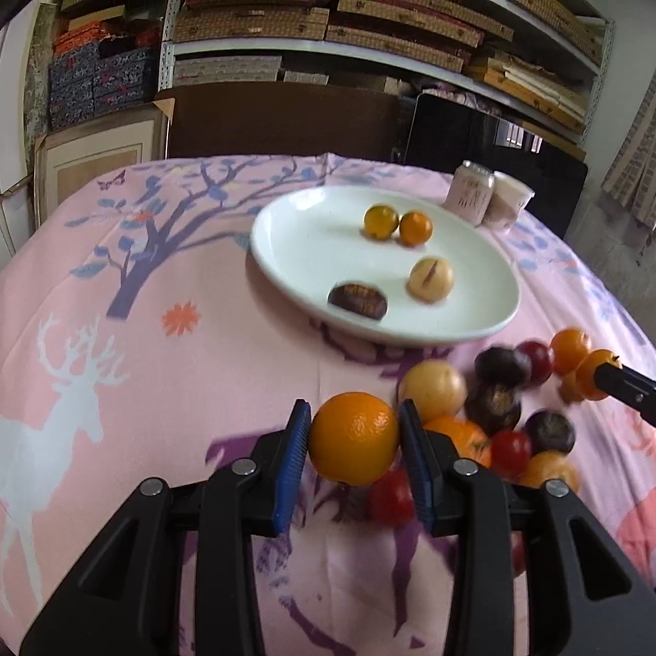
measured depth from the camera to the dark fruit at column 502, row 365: 19 centimeters
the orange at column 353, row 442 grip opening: 3 centimeters
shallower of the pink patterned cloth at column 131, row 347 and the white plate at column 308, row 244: the pink patterned cloth
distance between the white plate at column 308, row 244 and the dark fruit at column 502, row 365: 21 centimeters
